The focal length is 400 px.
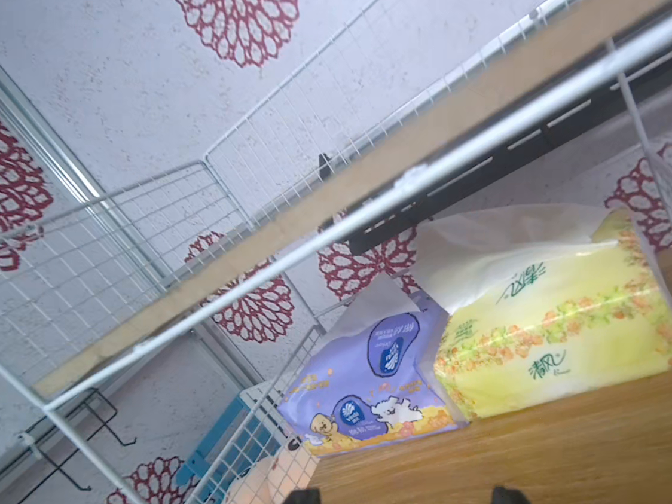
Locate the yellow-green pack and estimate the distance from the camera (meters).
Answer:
[561,332], 0.179 meters

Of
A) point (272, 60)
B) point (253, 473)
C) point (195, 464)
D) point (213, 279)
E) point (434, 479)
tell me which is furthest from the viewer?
point (195, 464)

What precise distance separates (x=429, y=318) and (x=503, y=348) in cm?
6.1

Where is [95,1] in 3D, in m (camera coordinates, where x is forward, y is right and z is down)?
(0.592, -0.293, -0.291)

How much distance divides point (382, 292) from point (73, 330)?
0.566 m

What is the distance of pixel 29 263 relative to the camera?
667 millimetres

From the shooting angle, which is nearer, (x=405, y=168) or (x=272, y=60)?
(x=405, y=168)

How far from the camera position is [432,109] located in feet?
0.299

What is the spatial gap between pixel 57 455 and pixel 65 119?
458 mm

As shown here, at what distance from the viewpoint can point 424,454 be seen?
0.238 m

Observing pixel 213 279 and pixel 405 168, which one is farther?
pixel 213 279

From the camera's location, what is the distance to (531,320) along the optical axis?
0.618 ft

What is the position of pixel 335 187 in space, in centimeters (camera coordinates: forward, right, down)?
(10.9, 0.1, -1.5)

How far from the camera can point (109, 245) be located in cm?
75.3

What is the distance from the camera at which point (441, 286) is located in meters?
0.243

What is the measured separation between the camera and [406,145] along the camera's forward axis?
3.81 inches

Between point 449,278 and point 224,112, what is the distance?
443 mm

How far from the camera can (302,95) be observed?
1.716 ft

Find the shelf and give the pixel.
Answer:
(611, 469)
